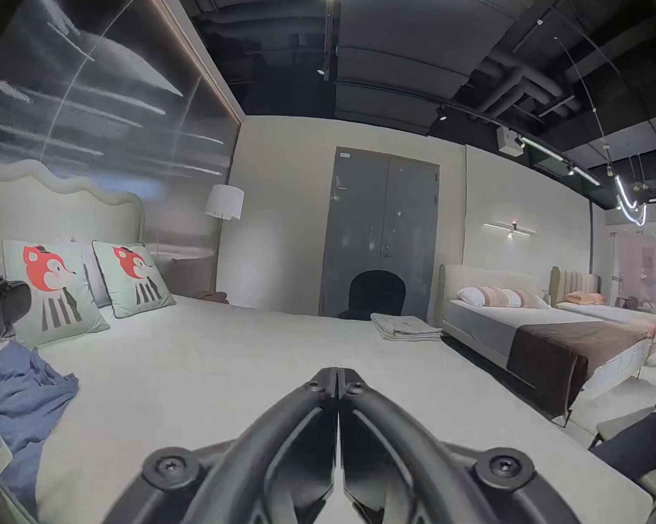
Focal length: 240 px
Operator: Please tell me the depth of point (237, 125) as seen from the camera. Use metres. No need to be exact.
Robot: Around 2.84m.
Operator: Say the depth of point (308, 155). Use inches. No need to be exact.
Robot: Its depth is about 115in.
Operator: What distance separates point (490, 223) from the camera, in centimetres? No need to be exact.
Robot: It's about 290cm away.
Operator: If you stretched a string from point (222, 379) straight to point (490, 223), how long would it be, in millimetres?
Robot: 3645mm
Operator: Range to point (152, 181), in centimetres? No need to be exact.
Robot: It's roughly 152cm from the lens.
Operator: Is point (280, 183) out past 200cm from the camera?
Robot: yep
